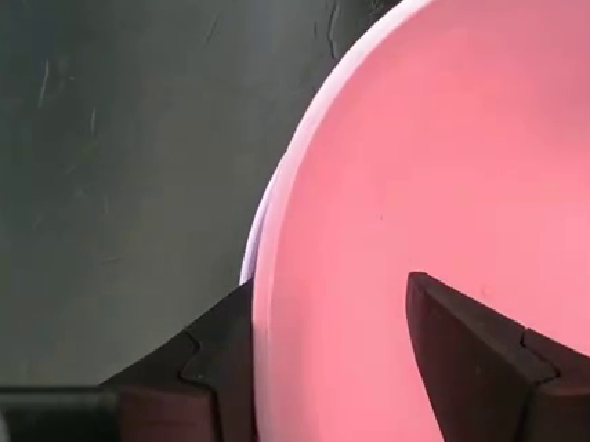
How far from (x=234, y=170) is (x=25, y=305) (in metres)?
0.130

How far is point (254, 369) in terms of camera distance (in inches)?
3.28

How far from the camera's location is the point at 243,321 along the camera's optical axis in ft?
0.260

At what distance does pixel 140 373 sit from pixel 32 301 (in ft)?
0.687

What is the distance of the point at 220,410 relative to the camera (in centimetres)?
6.1

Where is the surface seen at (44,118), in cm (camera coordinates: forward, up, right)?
(23.6, 5.5, -13.2)

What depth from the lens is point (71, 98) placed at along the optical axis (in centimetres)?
23.6

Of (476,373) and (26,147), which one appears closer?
(476,373)

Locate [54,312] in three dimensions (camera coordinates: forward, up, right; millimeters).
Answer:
(234, -48, -125)

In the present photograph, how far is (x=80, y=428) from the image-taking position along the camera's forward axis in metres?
0.036

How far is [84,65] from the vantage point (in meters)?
0.236

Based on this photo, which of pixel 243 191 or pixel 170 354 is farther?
pixel 243 191

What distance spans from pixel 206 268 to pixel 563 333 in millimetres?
161

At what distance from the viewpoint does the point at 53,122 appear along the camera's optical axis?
23.6cm

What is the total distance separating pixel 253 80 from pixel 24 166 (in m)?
0.129

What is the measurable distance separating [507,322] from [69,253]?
0.725 feet

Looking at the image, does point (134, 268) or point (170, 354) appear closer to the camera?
point (170, 354)

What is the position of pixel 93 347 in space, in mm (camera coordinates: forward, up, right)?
(233, -66, -105)

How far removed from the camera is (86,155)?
235mm

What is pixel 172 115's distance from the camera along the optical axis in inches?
9.26

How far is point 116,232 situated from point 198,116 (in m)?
0.074
